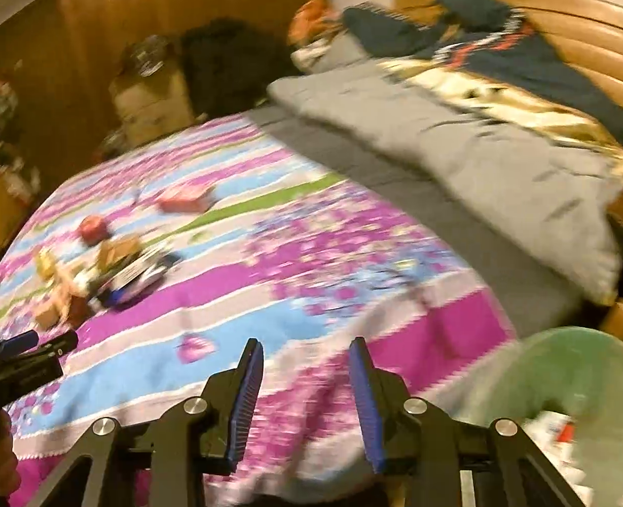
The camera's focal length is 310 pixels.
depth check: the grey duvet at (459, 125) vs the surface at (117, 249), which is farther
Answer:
The grey duvet at (459, 125)
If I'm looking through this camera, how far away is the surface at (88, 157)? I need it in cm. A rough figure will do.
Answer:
189 centimetres
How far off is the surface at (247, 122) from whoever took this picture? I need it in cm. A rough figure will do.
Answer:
118 centimetres
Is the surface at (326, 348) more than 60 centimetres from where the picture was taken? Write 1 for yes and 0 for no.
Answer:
0
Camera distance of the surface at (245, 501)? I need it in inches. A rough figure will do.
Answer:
8 inches
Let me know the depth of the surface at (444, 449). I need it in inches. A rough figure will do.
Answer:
2 inches
